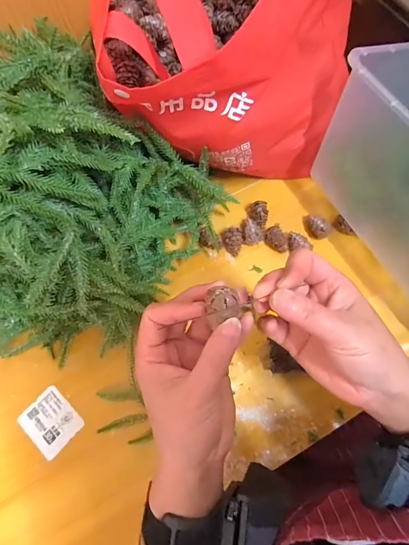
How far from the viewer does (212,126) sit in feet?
1.03

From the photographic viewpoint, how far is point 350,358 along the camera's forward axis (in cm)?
21.4

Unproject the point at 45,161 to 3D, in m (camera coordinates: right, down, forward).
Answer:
(-0.128, -0.090, 0.272)

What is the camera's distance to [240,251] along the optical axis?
42.4cm

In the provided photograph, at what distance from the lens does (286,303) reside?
21.1 centimetres

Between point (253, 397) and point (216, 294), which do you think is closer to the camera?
point (216, 294)

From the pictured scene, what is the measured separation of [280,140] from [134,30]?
7.39 inches

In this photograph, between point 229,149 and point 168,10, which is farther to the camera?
point 229,149

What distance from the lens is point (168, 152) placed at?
1.139 ft

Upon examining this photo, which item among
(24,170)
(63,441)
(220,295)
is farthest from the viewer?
(63,441)

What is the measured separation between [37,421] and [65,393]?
0.124 feet

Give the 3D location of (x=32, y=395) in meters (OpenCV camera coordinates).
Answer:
(-0.191, 0.135, 0.390)

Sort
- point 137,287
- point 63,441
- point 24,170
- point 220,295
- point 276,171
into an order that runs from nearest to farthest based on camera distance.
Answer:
point 220,295 → point 24,170 → point 137,287 → point 63,441 → point 276,171

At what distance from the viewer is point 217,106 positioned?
0.30 metres

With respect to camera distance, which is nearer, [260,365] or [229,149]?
[229,149]

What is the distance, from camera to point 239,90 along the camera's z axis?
286 millimetres

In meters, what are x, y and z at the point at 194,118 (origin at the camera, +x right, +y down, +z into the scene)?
(-0.009, -0.145, 0.309)

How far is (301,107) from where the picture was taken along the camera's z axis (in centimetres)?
35.0

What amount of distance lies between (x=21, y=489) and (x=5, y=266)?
0.24 metres

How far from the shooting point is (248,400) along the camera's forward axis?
371 mm

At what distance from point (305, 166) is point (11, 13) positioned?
43.5cm

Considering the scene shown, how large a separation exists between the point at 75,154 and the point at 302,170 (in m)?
0.28

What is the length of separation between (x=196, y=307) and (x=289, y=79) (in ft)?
0.81
